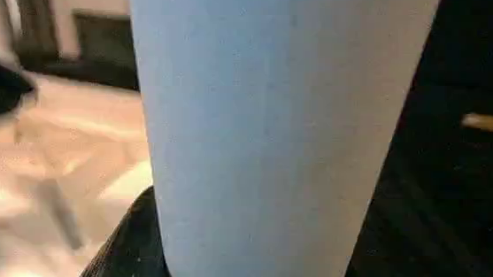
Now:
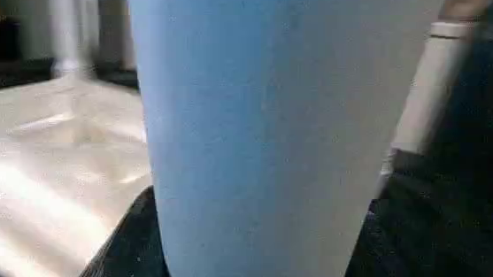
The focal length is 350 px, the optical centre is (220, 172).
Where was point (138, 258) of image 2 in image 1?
on the gripper
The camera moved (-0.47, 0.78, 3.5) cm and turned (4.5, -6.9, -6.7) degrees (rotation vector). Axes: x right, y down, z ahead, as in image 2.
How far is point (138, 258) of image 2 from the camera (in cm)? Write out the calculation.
Match in image 1: it moves with the camera, so can't triangulate
Estimated depth ~ 6.7 cm
